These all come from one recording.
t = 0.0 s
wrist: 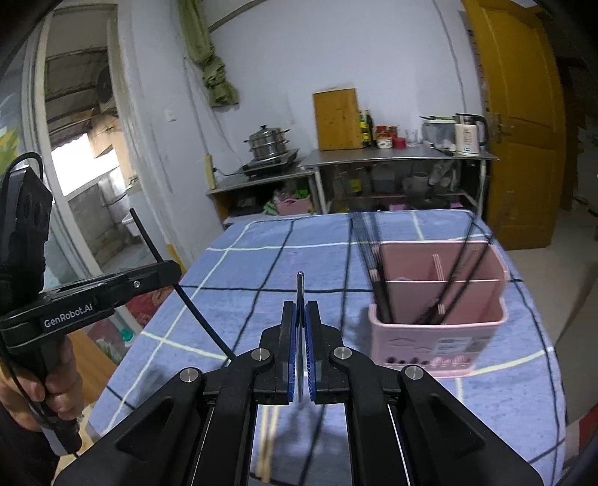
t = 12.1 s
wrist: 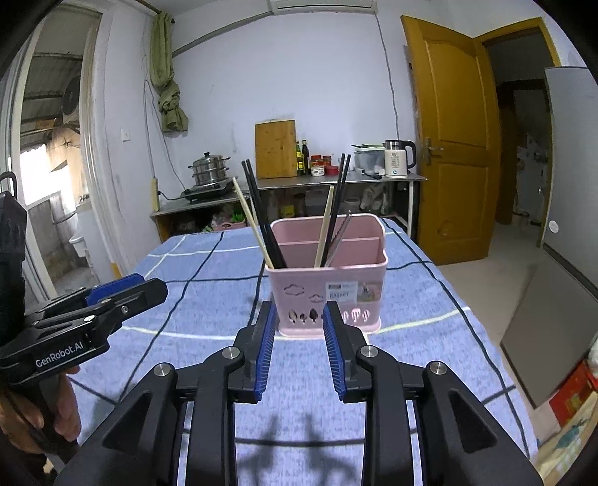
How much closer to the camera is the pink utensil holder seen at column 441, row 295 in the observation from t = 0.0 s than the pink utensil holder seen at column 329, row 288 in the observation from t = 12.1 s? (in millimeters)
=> 72 mm
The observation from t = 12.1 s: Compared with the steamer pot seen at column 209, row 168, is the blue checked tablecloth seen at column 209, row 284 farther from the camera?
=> No
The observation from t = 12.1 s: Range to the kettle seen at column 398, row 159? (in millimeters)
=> 1194 mm
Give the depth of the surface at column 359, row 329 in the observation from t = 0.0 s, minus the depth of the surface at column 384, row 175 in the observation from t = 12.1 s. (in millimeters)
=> -1029 mm
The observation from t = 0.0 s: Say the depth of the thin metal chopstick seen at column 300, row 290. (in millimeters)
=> 135 mm
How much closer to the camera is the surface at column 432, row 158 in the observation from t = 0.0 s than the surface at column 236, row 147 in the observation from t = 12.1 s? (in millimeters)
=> 643 mm
